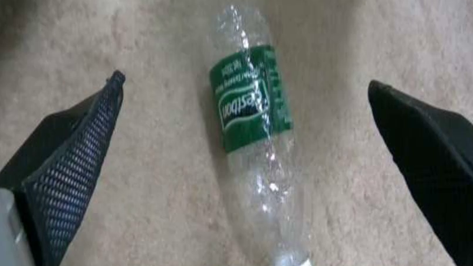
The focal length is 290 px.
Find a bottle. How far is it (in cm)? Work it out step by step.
Pixel: (253, 113)
Edge pixels: (225, 150), (294, 137)
Size in the image = sqrt((294 - 225)^2 + (150 - 137)^2) = 70 px
Real size ≈ 5.6 cm
Distance from the camera = focal length * real size / size in the image = 290 * 5.6 / 70 = 23.2 cm
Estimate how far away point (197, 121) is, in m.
0.255
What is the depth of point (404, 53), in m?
0.437
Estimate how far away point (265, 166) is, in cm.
21.4
